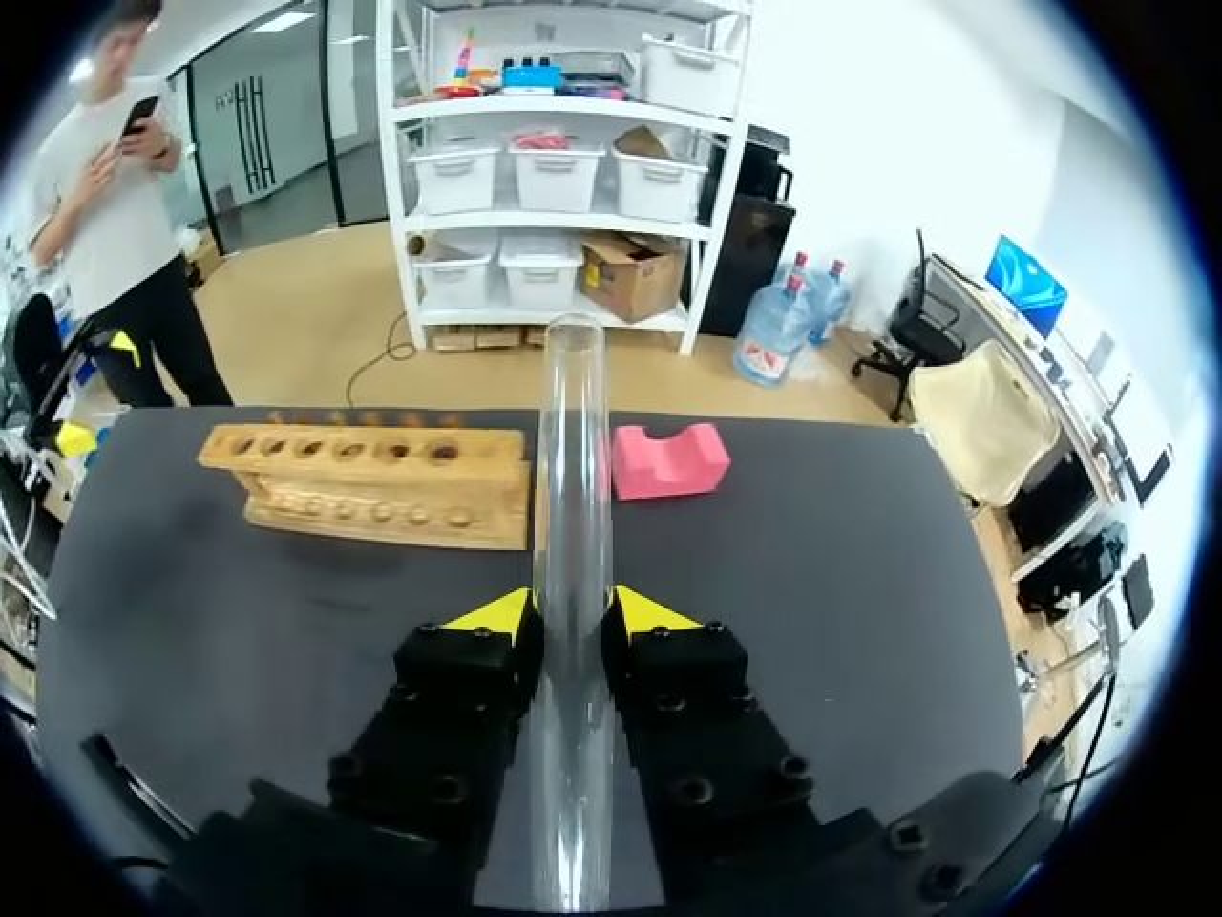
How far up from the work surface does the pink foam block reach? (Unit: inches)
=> 1.7 in
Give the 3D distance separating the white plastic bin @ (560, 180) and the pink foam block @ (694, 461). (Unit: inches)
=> 46.3 in
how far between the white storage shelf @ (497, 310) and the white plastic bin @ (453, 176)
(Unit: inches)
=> 22.5 in
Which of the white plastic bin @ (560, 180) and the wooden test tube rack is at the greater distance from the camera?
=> The white plastic bin
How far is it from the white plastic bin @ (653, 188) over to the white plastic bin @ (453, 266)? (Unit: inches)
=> 30.1 in
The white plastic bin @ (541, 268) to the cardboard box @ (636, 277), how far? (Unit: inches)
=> 13.5 in
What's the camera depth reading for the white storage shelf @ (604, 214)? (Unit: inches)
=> 47.2 in
